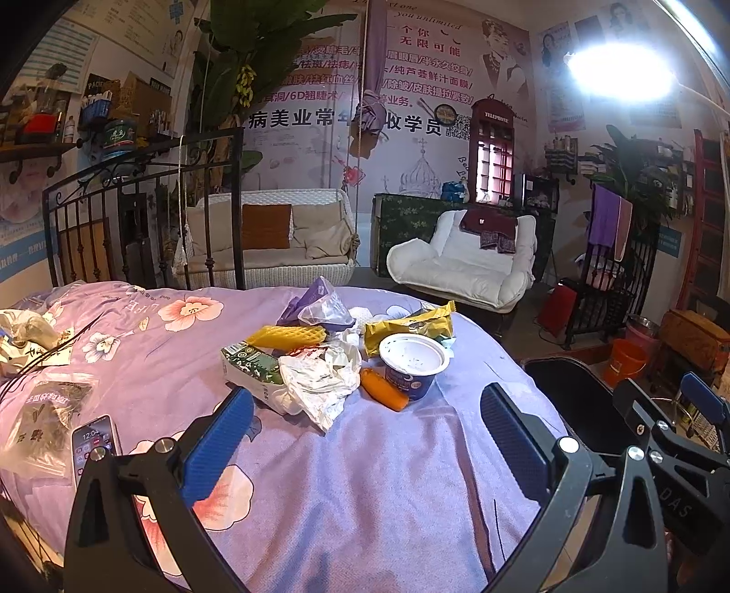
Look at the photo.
From the viewpoint of this shot, is the white lid at (413,365) under 70 centimetres away?
Options: No | Yes
Yes
Say the depth of pixel (407,144).
Options: 168.9 centimetres | 241.3 centimetres
241.3 centimetres
What's the depth of the purple floral bedspread at (365,479) in this frame?
Options: 11.7 centimetres | 40.5 centimetres | 21.7 centimetres
21.7 centimetres
Distance of the green-white carton at (249,367) from the lens?
Options: 30.7 centimetres | 17.2 centimetres
30.7 centimetres
Of the orange tube at (383,389) and the yellow snack bag at (409,324), which is a longer way from the camera?
Options: the orange tube | the yellow snack bag
the yellow snack bag
